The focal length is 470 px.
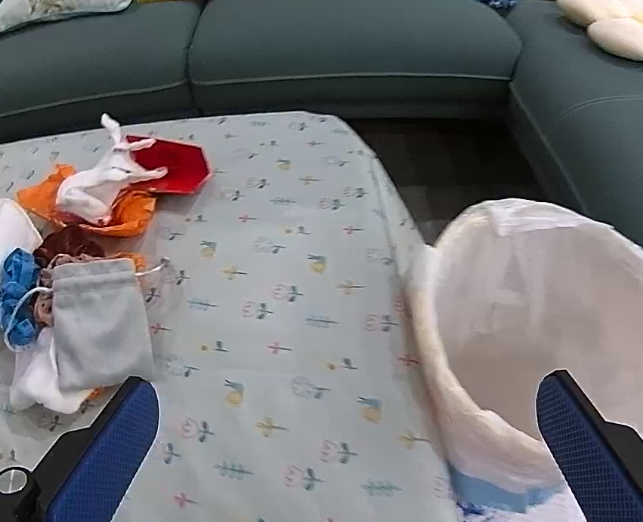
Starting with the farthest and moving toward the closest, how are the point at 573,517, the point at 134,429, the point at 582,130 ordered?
the point at 582,130, the point at 573,517, the point at 134,429

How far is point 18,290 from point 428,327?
1.013 ft

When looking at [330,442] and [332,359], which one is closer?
[330,442]

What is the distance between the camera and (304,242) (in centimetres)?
41.4

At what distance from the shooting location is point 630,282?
0.379m

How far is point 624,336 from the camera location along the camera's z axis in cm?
39.2

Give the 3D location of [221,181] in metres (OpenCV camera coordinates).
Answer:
(-0.102, -0.080, 0.465)

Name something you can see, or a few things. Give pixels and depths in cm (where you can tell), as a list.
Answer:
- teal L-shaped sofa [348,46]: 84.5 cm
- flat box [507,521]
- white liner [560,317]: 46.6 cm

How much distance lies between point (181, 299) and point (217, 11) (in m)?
0.766

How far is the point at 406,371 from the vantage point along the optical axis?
1.092 ft

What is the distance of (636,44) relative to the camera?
28.68 inches

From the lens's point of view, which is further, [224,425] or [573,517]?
[573,517]

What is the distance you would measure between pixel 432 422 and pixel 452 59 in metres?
0.793

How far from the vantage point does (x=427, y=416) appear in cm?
31.0

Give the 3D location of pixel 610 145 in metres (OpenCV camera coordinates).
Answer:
(0.459, -0.185, 0.631)

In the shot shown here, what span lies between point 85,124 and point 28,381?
2.544ft

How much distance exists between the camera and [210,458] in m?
0.291

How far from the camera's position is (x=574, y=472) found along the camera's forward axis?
87mm
